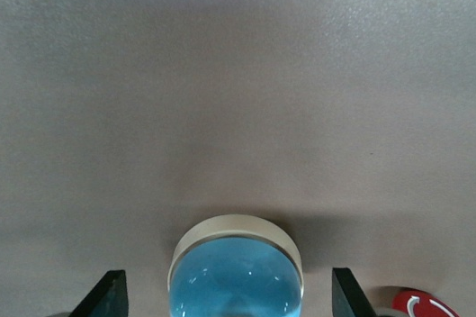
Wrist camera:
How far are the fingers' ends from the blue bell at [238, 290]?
1.2 inches

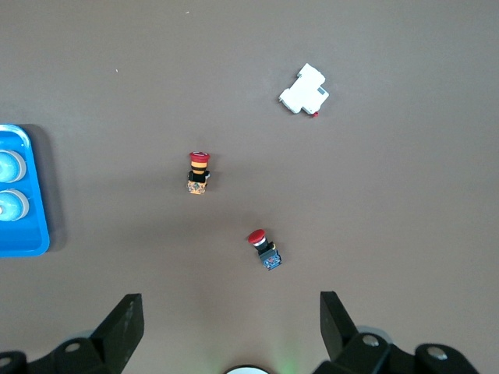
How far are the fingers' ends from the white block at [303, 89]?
17.4 inches

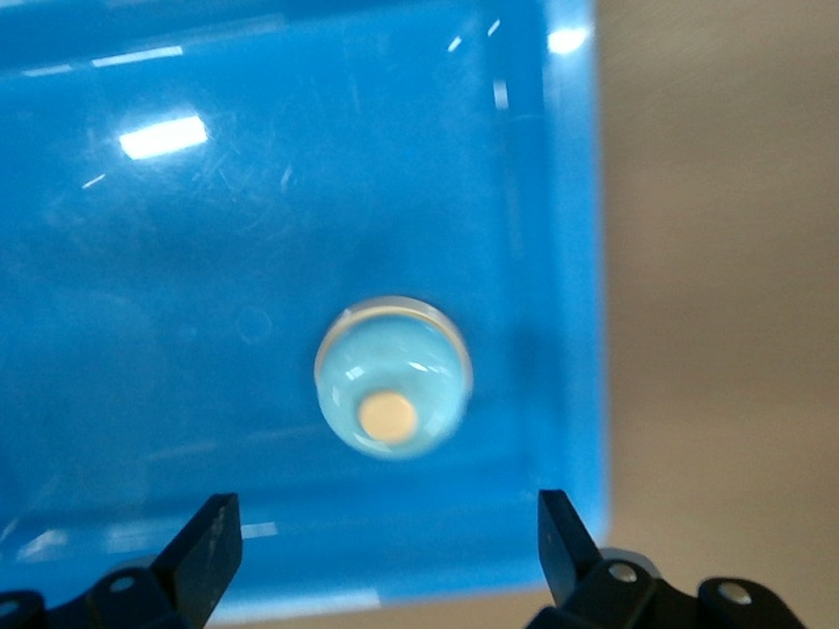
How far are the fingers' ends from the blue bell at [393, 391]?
1.5 inches

